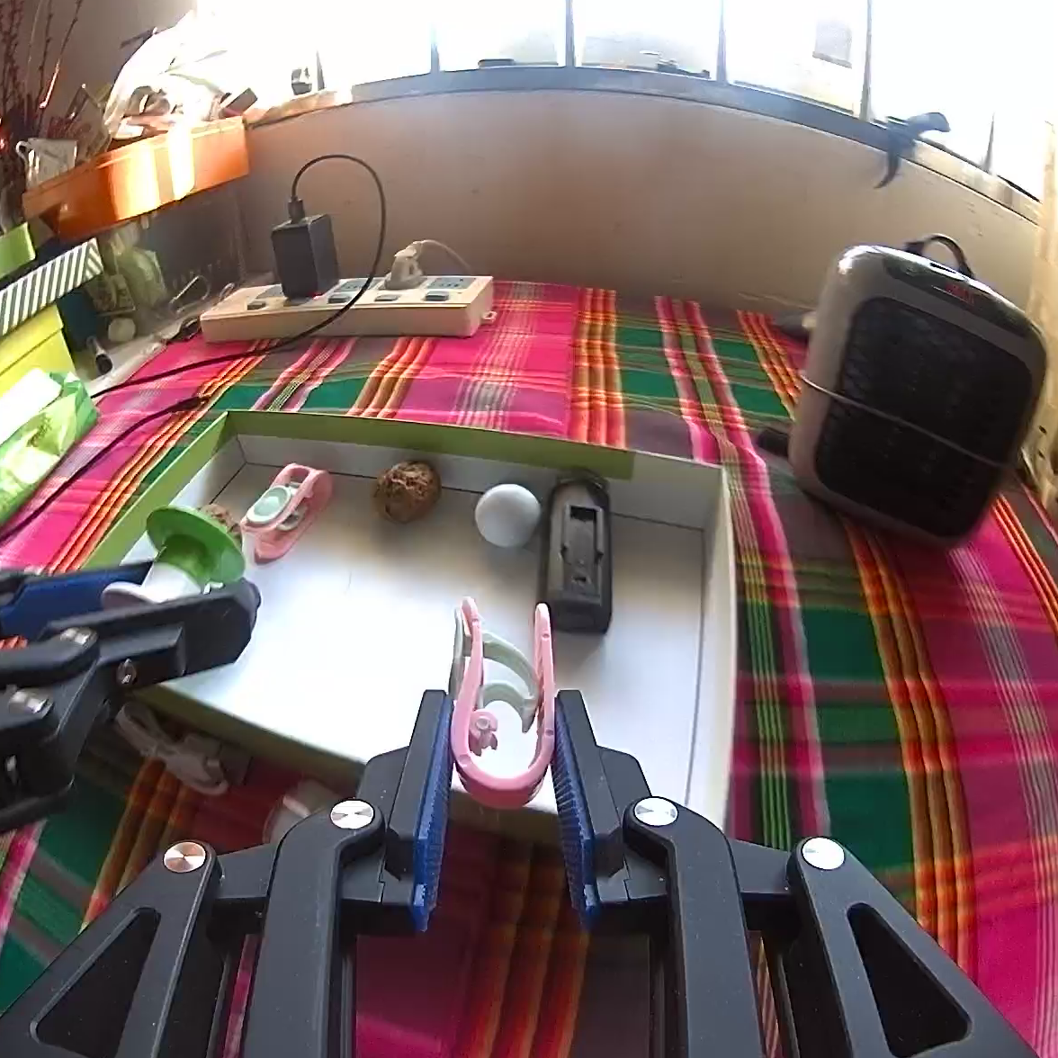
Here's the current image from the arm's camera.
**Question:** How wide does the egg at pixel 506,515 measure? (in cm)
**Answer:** 2.4

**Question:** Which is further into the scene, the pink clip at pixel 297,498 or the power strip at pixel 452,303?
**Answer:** power strip

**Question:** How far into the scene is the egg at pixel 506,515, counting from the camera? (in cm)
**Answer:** 21.1

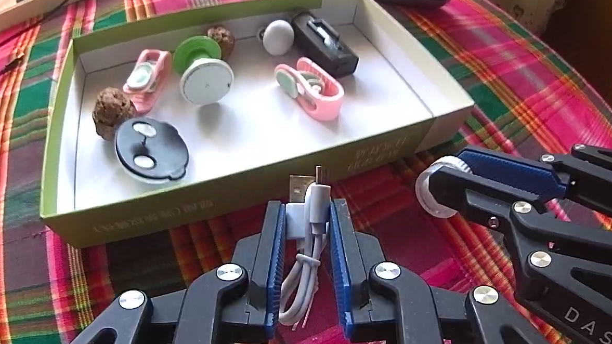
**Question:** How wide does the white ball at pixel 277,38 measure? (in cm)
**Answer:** 2.5

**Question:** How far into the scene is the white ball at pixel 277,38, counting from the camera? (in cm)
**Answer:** 22.2

